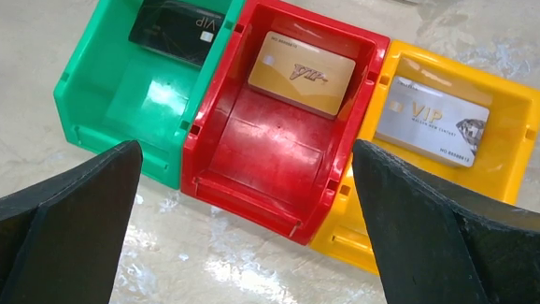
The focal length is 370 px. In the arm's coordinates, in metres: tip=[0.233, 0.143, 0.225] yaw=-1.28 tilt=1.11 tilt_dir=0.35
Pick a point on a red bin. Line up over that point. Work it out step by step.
Red bin: pixel (264, 159)
Spot straight below the gripper: (270, 174)
Offset right in the picture ≈ -0.005 m
Offset up in the picture ≈ 0.013 m
Picture right, in the arm's axes = (cos(yaw), sin(yaw)) = (cos(-1.28), sin(-1.28)) = (0.287, -0.958)
Picture up, in the arm's axes = (-sin(yaw), cos(yaw)) = (0.958, 0.287)
Move = offset right × picture right + offset up × picture up = -0.005 × (0.287, -0.958) + 0.013 × (0.958, 0.287) = (0.011, 0.009) m
New position = tip + move = (0.233, 0.143) + (0.011, 0.009) = (0.244, 0.152) m
Length of the move = √(0.011² + 0.009²) = 0.014 m
Lined up to begin with (within 0.02 m)? 0.014 < 0.02, so yes
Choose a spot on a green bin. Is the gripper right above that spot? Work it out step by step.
Green bin: pixel (120, 92)
Spot straight below the gripper: (270, 174)
Offset right in the picture ≈ -0.156 m
Offset up in the picture ≈ 0.083 m
Picture right, in the arm's axes = (cos(yaw), sin(yaw)) = (cos(-1.28), sin(-1.28)) = (0.287, -0.958)
Picture up, in the arm's axes = (-sin(yaw), cos(yaw)) = (0.958, 0.287)
Move = offset right × picture right + offset up × picture up = -0.156 × (0.287, -0.958) + 0.083 × (0.958, 0.287) = (0.035, 0.173) m
New position = tip + move = (0.233, 0.143) + (0.035, 0.173) = (0.268, 0.316) m
Length of the move = √(0.035² + 0.173²) = 0.177 m
Lined up (within 0.02 m)? 0.177 ≥ 0.02, so no
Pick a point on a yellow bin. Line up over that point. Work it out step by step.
Yellow bin: pixel (495, 176)
Spot straight below the gripper: (270, 174)
Offset right in the picture ≈ 0.177 m
Offset up in the picture ≈ -0.005 m
Picture right, in the arm's axes = (cos(yaw), sin(yaw)) = (cos(-1.28), sin(-1.28)) = (0.287, -0.958)
Picture up, in the arm's axes = (-sin(yaw), cos(yaw)) = (0.958, 0.287)
Move = offset right × picture right + offset up × picture up = 0.177 × (0.287, -0.958) + (-0.005) × (0.958, 0.287) = (0.046, -0.171) m
New position = tip + move = (0.233, 0.143) + (0.046, -0.171) = (0.279, -0.028) m
Length of the move = √(0.046² + (-0.171)²) = 0.177 m
Lined up to begin with (within 0.02 m)? 0.177 ≥ 0.02, so no
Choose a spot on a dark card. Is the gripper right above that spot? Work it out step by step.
Dark card: pixel (179, 29)
Spot straight below the gripper: (270, 174)
Offset right in the picture ≈ -0.085 m
Offset up in the picture ≈ 0.135 m
Picture right, in the arm's axes = (cos(yaw), sin(yaw)) = (cos(-1.28), sin(-1.28)) = (0.287, -0.958)
Picture up, in the arm's axes = (-sin(yaw), cos(yaw)) = (0.958, 0.287)
Move = offset right × picture right + offset up × picture up = -0.085 × (0.287, -0.958) + 0.135 × (0.958, 0.287) = (0.105, 0.120) m
New position = tip + move = (0.233, 0.143) + (0.105, 0.120) = (0.338, 0.263) m
Length of the move = √(0.105² + 0.120²) = 0.159 m
Lined up (within 0.02 m)? 0.159 ≥ 0.02, so no
